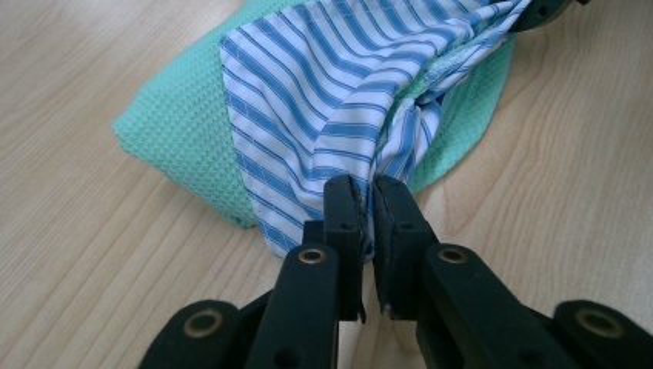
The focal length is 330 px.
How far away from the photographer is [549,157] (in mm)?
124

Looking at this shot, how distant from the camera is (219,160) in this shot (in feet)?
0.401

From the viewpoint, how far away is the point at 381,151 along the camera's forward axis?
9.8cm

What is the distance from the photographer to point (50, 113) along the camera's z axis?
0.582 ft

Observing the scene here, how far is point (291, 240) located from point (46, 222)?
0.123 metres

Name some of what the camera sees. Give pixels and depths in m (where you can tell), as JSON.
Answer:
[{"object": "striped cloth", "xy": [347, 85]}, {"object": "green towel", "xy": [180, 122], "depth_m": 0.122}]

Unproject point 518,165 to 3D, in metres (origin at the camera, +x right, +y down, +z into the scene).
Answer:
(0.072, -0.007, 0.124)

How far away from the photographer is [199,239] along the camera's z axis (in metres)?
0.133

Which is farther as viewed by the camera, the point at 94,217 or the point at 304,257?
the point at 94,217

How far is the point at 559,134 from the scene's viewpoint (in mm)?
127

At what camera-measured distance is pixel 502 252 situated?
0.113m

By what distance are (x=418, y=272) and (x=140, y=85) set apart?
0.171 m

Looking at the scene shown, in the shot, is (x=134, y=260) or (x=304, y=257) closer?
(x=304, y=257)

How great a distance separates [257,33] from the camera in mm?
112

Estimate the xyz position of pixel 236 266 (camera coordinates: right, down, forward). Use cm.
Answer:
(-3.3, 3.1, 12.6)

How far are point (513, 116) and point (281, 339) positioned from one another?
0.127 m

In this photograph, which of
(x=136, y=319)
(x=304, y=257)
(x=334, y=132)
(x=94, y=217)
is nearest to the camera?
(x=304, y=257)

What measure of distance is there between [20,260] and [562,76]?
9.55 inches
